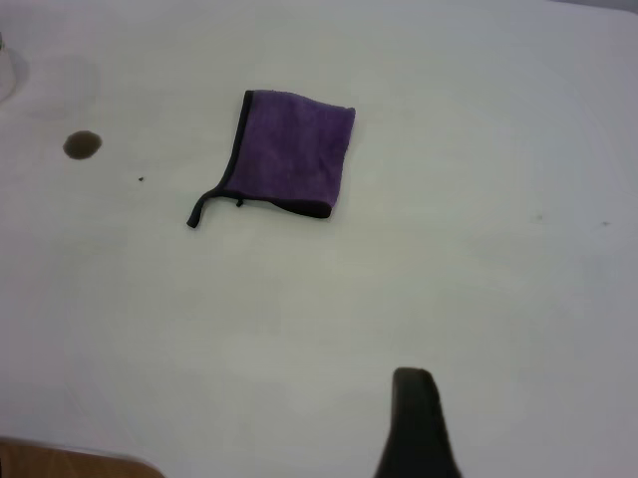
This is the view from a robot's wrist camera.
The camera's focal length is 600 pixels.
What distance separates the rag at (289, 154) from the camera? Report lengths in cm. ~57.2 centimetres
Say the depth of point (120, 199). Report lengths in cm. ~55.6 centimetres
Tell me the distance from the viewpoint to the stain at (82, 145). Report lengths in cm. ~58.7 centimetres
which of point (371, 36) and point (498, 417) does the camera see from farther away point (371, 36)
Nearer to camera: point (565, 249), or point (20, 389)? point (20, 389)
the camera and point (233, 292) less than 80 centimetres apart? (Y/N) Y
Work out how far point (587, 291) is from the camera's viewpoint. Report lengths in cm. ~52.2 centimetres
